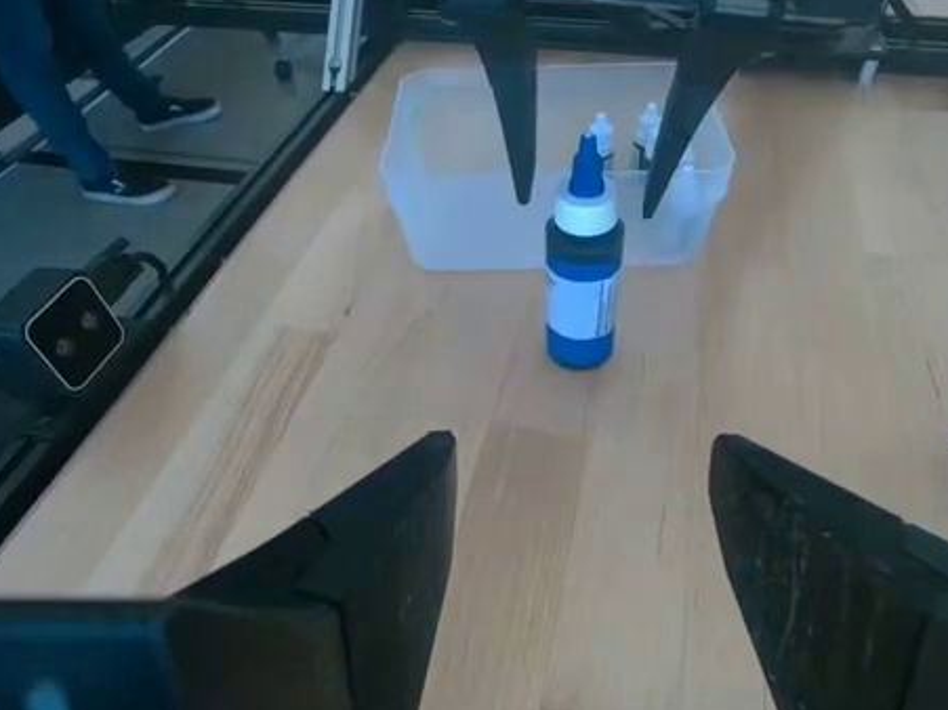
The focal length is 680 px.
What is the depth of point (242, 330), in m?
0.37
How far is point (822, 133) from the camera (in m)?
0.49
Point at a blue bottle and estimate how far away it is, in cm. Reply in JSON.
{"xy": [583, 246], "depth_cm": 28.8}
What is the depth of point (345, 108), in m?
0.54
